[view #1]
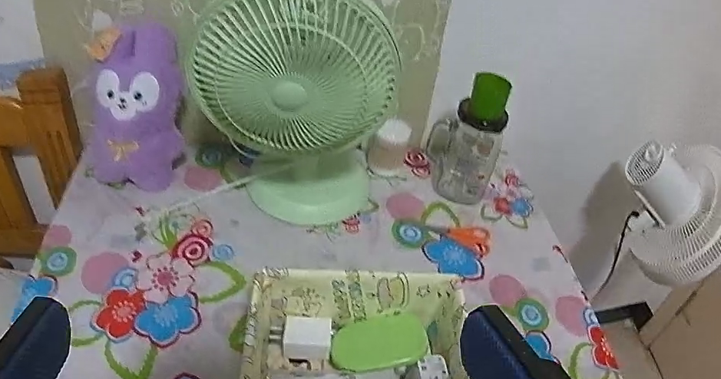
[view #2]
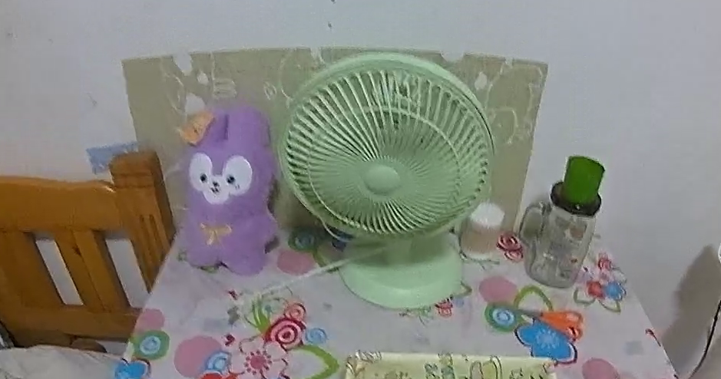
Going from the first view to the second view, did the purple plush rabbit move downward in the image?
yes
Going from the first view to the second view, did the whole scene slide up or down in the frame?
down
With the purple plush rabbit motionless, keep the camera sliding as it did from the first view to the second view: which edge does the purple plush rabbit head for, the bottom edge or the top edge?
the bottom edge
